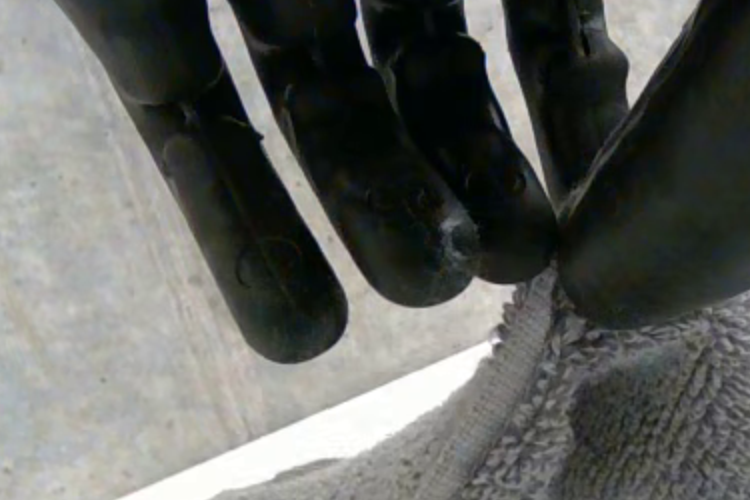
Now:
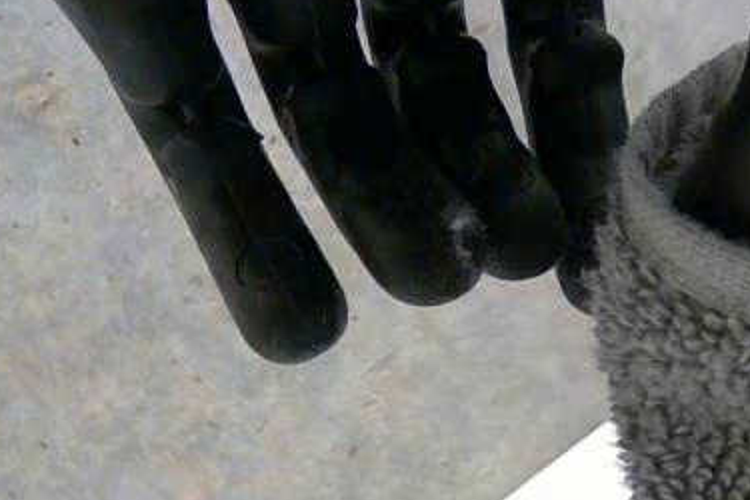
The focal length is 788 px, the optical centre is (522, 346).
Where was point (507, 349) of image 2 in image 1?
[114, 362]
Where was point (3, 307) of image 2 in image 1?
out of view
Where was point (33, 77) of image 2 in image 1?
out of view
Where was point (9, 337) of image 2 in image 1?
out of view
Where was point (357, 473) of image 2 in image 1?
out of view
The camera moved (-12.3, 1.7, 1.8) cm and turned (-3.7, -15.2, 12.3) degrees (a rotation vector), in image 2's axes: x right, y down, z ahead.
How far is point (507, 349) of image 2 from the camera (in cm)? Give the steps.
In image 1: (114, 362)
Lens distortion: small
Corrected for the turn = (114, 362) rotated by (3.7, 15.2, -12.3) degrees = (357, 369)
Disparity in x = 357 - 507 = -150 px
Pixels from centre = 357 - 522 = -165 px
Depth = (focal length · move right - pixels from centre · move ahead) / disparity = (788 · (-12.3) - (-165) · 1.8) / (-150) = (-9692.4 - (-297)) / (-150) = -9395.4 / (-150) = 62.6 cm
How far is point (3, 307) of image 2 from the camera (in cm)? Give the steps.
In image 1: out of view, so can't triangulate
Estimated depth ≈ 49.1 cm
